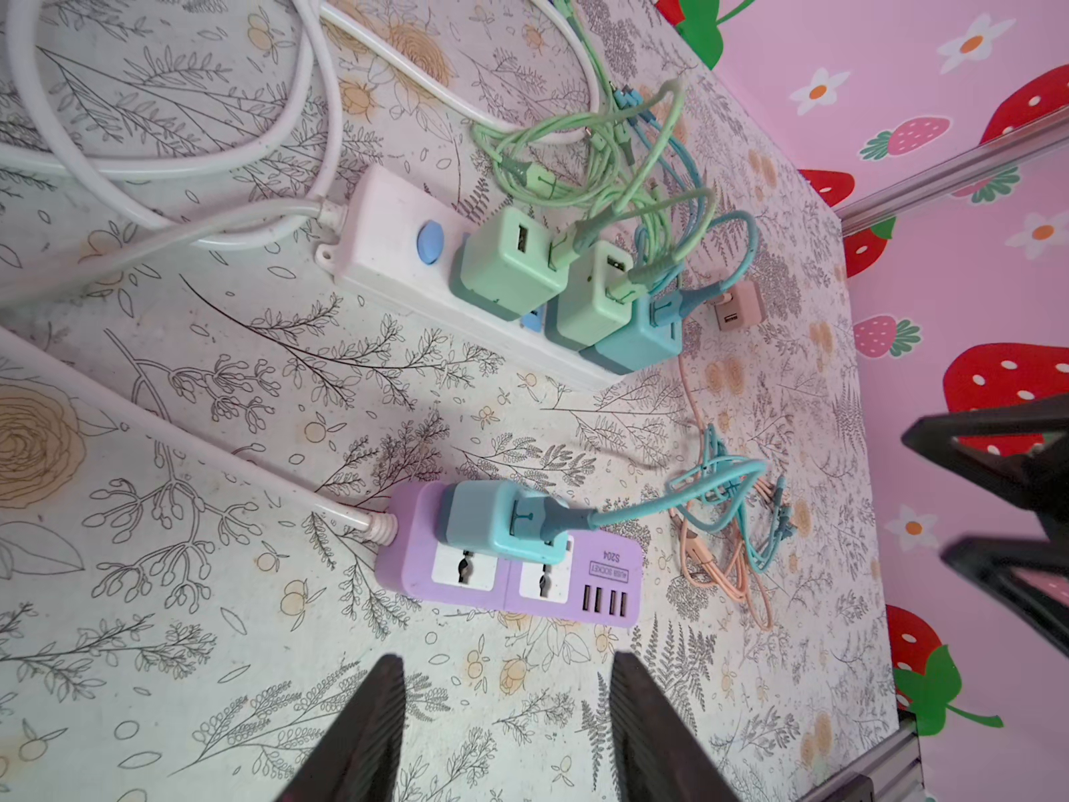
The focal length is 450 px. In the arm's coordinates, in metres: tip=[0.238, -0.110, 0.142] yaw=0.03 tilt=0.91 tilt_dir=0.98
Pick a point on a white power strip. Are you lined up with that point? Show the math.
White power strip: pixel (375, 262)
Where the gripper would land if lowered vertically: (338, 596)
Error right in the picture ≈ -0.005 m (as if seen from straight overhead; perspective puts the point's pixel right of the landing spot)
Error up in the picture ≈ 0.135 m
Picture right, in the arm's axes = (cos(yaw), sin(yaw)) = (cos(0.03), sin(0.03)) = (1.000, 0.030)
Picture up, in the arm's axes = (-sin(yaw), cos(yaw)) = (-0.030, 1.000)
Move = error right × picture right + error up × picture up = -0.005 × (1.000, 0.030) + 0.135 × (-0.030, 1.000) = (-0.009, 0.135) m
New position = tip + move = (0.238, -0.110) + (-0.009, 0.135) = (0.229, 0.025) m
Distance to move = √((-0.009)² + 0.135²) = 0.135 m
Lined up (within 0.02 m)? 0.135 ≥ 0.02, so no
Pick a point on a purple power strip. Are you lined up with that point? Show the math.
Purple power strip: pixel (606, 558)
Where the gripper would land if lowered vertically: (338, 596)
Error right in the picture ≈ 0.138 m
Error up in the picture ≈ 0.011 m
Picture right, in the arm's axes = (cos(yaw), sin(yaw)) = (cos(0.03), sin(0.03)) = (1.000, 0.030)
Picture up, in the arm's axes = (-sin(yaw), cos(yaw)) = (-0.030, 1.000)
Move = error right × picture right + error up × picture up = 0.138 × (1.000, 0.030) + 0.011 × (-0.030, 1.000) = (0.138, 0.015) m
New position = tip + move = (0.238, -0.110) + (0.138, 0.015) = (0.376, -0.095) m
Distance to move = √(0.138² + 0.015²) = 0.139 m
Lined up (within 0.02 m)? 0.139 ≥ 0.02, so no
